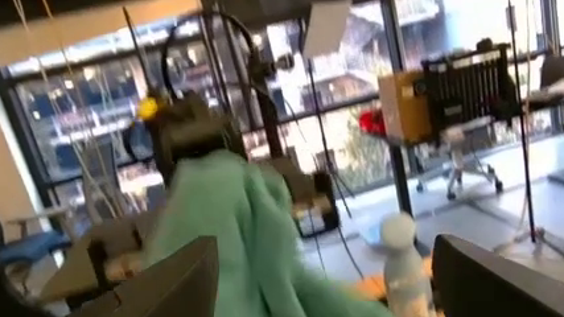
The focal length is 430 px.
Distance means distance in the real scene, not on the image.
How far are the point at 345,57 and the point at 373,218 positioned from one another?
138.3cm

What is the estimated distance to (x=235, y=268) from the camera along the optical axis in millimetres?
215

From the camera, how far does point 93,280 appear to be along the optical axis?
1091mm

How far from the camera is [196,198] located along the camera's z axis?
0.703 feet

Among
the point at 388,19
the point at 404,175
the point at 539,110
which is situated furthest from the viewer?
the point at 388,19

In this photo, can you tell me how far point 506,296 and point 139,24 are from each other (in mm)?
3729

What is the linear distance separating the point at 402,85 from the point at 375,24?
1.474 m

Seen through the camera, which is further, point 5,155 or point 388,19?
point 388,19

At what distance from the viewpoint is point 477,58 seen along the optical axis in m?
2.275

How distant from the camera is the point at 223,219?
213 mm

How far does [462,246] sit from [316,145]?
3.652m

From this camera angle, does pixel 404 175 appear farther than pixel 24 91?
No

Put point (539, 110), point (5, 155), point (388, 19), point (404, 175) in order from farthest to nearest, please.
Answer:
1. point (388, 19)
2. point (5, 155)
3. point (404, 175)
4. point (539, 110)

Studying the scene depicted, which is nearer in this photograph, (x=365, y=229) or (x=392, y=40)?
(x=365, y=229)

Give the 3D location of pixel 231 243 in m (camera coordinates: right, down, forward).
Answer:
(-0.025, 0.043, 0.214)

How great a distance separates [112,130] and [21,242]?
3.547 feet

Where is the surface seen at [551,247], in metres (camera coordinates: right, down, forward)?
(1.568, 0.518, 2.413)

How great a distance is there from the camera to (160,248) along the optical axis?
0.214 meters

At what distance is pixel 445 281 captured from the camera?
0.097 meters

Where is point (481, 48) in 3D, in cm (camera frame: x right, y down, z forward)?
(106.6, -58.7, 227.9)

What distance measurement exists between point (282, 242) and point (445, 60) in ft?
7.472

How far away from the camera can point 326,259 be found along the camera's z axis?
9.720ft

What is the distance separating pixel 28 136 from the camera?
345.0cm
